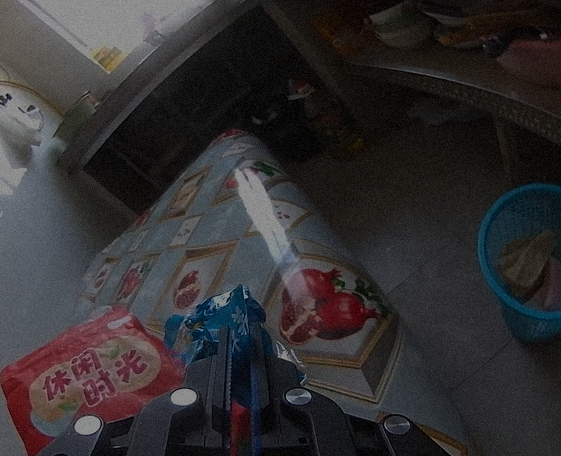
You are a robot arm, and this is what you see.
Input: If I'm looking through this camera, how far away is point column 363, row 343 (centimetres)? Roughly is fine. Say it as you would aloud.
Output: twenty centimetres
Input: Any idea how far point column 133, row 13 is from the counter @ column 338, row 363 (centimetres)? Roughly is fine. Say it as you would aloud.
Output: one hundred eighty-three centimetres
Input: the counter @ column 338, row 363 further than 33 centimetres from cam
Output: no
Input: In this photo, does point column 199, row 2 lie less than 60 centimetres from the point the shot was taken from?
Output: no
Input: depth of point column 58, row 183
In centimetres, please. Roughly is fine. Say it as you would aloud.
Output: ninety-five centimetres
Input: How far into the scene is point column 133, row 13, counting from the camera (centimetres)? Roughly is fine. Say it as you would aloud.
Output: one hundred twenty-six centimetres
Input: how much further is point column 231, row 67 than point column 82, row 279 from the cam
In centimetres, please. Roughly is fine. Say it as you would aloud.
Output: fifty-two centimetres
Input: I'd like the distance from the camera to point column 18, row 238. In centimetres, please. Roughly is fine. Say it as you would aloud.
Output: sixty-three centimetres
